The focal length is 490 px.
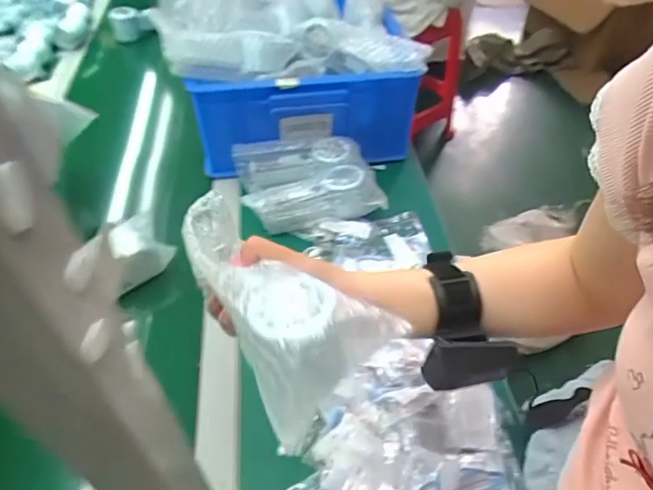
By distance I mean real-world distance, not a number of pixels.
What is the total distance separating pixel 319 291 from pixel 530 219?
116.7 centimetres

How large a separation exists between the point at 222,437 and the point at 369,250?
30.6 centimetres

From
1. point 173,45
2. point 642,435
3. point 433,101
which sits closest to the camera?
point 642,435

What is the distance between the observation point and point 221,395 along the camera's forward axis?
527 mm

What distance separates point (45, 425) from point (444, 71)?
2042mm

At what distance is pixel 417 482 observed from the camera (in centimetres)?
44.0

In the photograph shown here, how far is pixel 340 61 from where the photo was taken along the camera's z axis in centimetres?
72.2

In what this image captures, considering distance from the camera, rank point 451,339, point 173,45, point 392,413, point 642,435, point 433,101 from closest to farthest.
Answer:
point 642,435, point 451,339, point 392,413, point 173,45, point 433,101

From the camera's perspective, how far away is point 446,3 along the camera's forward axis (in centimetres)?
180.6

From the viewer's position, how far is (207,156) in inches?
29.54

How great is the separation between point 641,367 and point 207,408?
0.421 meters

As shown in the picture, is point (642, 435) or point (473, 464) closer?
point (642, 435)

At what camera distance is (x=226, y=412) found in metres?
0.524

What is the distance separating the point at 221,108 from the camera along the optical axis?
696mm

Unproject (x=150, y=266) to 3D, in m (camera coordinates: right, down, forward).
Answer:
(-0.227, 0.028, 0.632)

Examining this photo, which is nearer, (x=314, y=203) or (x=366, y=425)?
(x=366, y=425)

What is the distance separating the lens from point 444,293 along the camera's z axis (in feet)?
1.227

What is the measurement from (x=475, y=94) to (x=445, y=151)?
597 millimetres

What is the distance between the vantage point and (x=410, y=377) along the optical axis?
1.676 ft

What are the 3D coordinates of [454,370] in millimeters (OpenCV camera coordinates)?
(94, 92, 359)

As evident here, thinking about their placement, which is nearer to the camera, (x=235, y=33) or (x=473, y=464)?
(x=473, y=464)

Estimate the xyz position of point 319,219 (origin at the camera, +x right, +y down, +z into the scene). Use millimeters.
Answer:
(-9, -36, 694)

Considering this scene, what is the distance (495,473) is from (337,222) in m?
0.368
